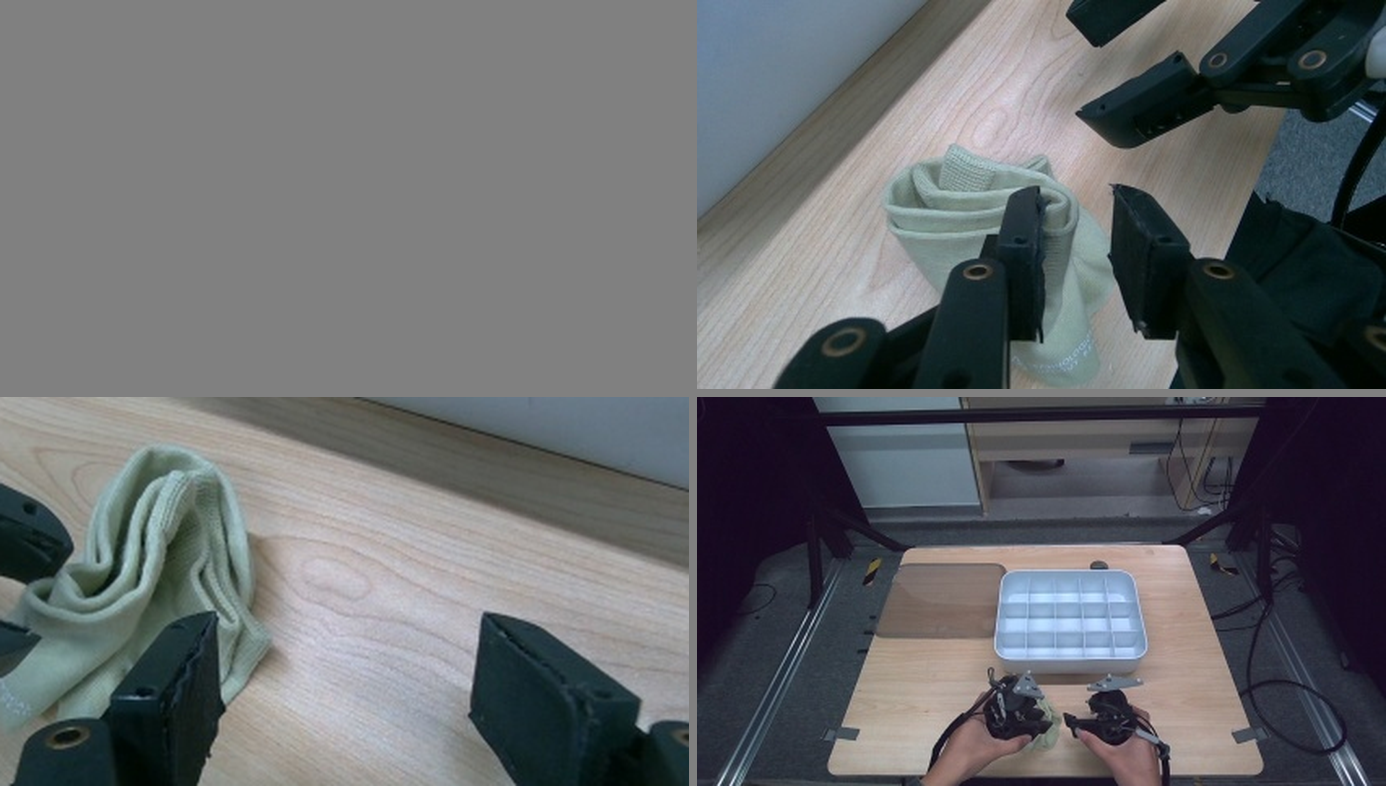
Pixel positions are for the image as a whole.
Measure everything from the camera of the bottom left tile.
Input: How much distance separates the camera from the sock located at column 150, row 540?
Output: around 10.8 centimeters
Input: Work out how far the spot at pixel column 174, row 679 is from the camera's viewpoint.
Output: around 6.1 centimeters
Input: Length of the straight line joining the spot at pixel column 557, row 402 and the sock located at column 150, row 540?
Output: around 11.5 centimeters
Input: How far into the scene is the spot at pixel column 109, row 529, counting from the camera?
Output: around 11.3 centimeters
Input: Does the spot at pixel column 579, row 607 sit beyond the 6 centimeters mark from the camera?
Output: yes
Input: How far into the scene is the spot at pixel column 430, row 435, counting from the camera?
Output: around 17.2 centimeters
